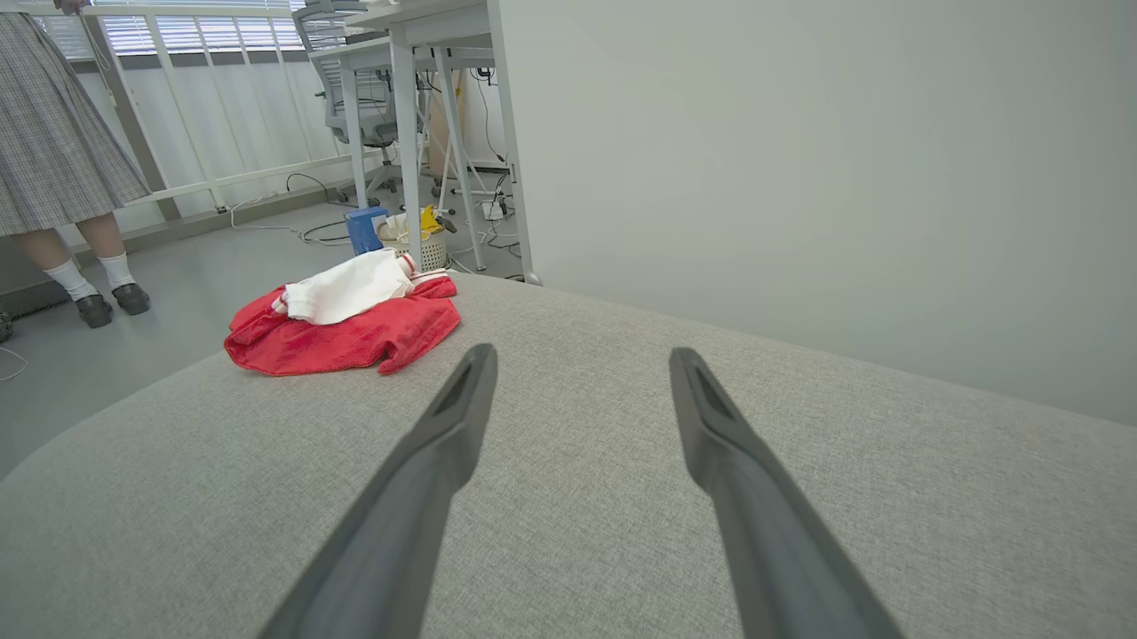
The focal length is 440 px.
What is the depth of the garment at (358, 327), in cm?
39.1
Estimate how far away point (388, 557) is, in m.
0.061
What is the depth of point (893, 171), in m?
0.452
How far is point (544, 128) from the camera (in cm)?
71.0
